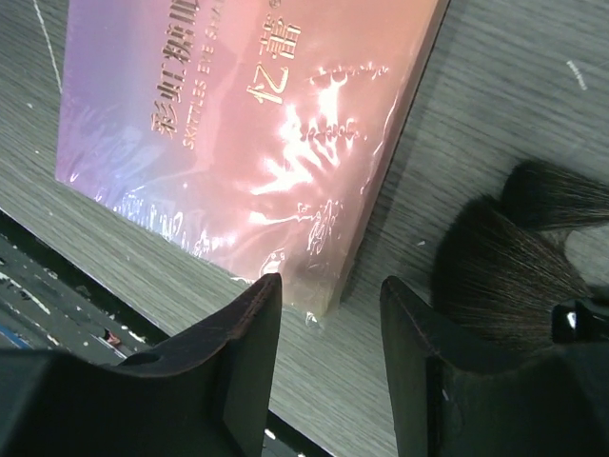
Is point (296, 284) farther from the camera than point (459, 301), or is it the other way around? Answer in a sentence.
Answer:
Between point (296, 284) and point (459, 301), the more distant from the lens is point (296, 284).
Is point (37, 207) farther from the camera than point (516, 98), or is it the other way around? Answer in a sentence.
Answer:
Between point (37, 207) and point (516, 98), the more distant from the lens is point (37, 207).
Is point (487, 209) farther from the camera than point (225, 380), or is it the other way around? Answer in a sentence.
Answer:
Between point (487, 209) and point (225, 380), the more distant from the lens is point (487, 209).
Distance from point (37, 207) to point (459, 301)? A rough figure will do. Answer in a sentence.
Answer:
The actual distance between point (459, 301) and point (37, 207) is close to 9 inches.
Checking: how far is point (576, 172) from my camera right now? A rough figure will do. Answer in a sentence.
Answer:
The distance between the camera and point (576, 172) comes out to 5 inches.
